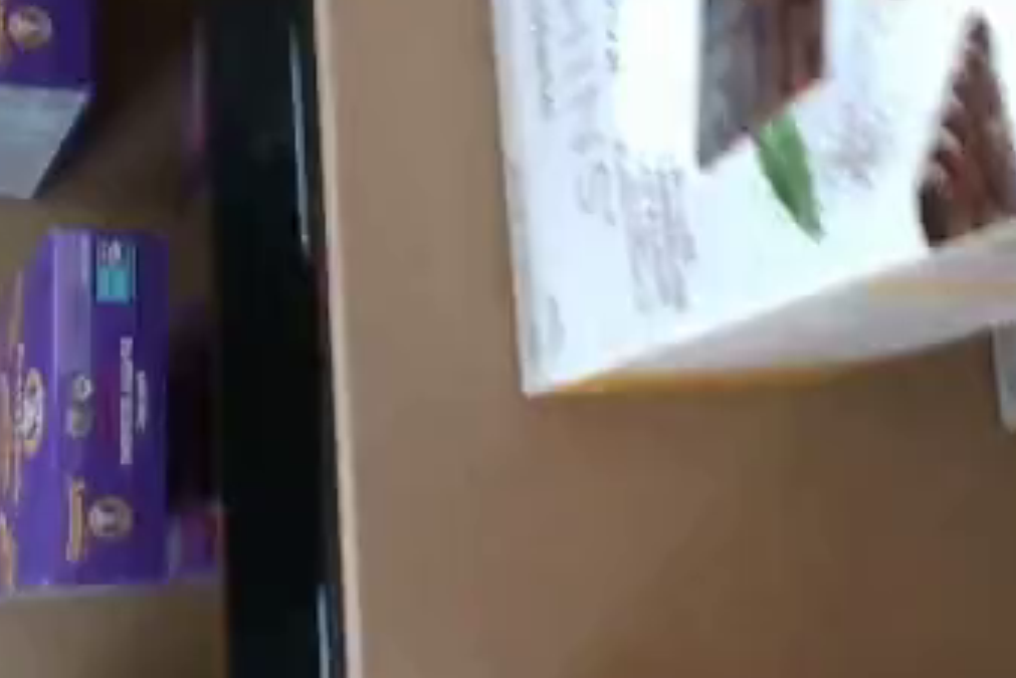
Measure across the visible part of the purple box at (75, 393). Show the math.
Real size ≈ 14.0 cm
Edges: (70, 585), (80, 226)
Size in pixels = √((80 − 70)² + (585 − 226)²) = 359 px
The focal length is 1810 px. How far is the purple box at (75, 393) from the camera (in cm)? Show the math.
Depth = focal length × real size ÷ size in pixels = 1810 × 14.0 ÷ 359 = 70.6 cm
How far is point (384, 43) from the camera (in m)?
0.296
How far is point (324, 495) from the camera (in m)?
0.307
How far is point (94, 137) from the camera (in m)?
0.949
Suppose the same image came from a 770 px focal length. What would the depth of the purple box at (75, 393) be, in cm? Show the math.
Depth = focal length × real size ÷ size in pixels = 770 × 14.0 ÷ 359 = 30.0 cm
